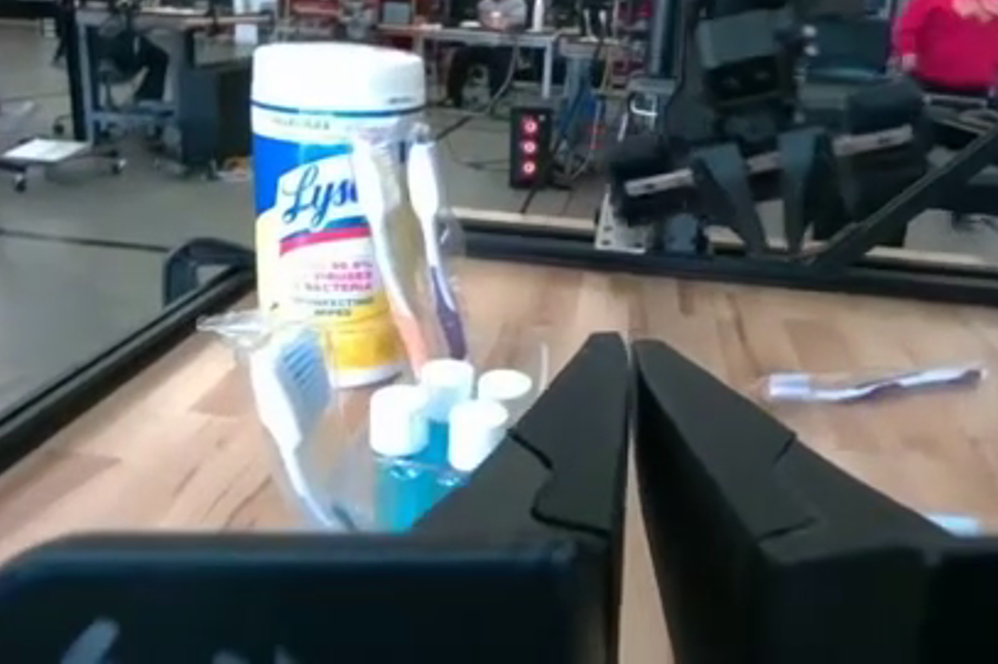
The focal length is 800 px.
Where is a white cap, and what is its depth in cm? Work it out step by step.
Pixel: (398, 420)
Endpoints: (398, 385), (398, 456)
Apparent size = 456 − 385 = 71 px
Real size ≈ 2.9 cm
Depth = focal length × real size ÷ apparent size = 800 × 2.9 ÷ 71 = 32.7 cm
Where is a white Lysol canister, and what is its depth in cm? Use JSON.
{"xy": [334, 89], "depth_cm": 47.3}
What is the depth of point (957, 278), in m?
0.785
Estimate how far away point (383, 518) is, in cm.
32.8
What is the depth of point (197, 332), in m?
0.597
